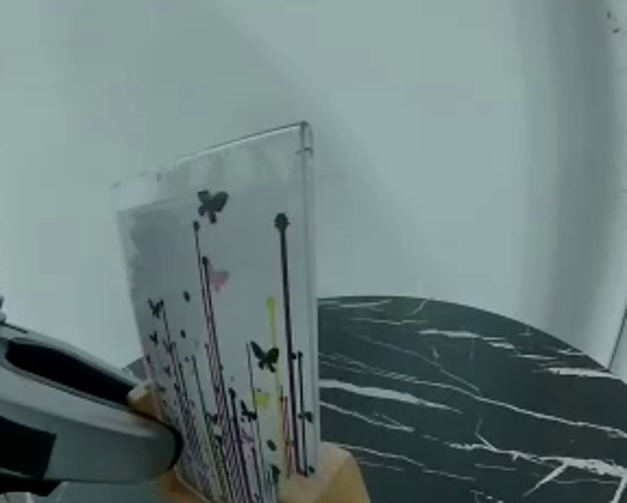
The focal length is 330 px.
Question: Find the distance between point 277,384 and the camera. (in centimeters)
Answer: 9.3 cm

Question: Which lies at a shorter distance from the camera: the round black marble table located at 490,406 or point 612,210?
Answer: the round black marble table located at 490,406

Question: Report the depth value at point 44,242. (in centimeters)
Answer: 49.9 cm

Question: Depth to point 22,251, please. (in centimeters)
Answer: 49.1 cm

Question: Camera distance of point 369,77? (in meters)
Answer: 0.568 m

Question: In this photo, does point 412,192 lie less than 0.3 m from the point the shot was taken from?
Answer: nope

